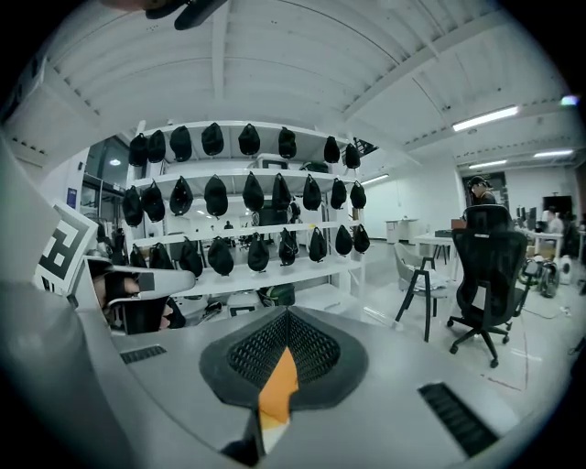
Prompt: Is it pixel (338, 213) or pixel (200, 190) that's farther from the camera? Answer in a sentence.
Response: That would be pixel (338, 213).

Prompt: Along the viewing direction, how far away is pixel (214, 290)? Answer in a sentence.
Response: The camera is 0.85 meters from pixel (214, 290).

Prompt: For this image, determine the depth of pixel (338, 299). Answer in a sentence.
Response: It's about 1.40 meters away.

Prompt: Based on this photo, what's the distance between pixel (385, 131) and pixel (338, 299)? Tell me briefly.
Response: Somewhere around 3.24 meters.

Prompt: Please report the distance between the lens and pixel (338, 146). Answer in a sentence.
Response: It's about 1.22 meters away.

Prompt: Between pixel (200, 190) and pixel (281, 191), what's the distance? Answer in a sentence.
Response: My estimate is 0.76 meters.

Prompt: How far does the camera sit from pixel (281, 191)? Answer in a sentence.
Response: Its depth is about 0.91 meters.

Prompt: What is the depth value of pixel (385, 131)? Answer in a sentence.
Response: It's about 2.02 meters away.

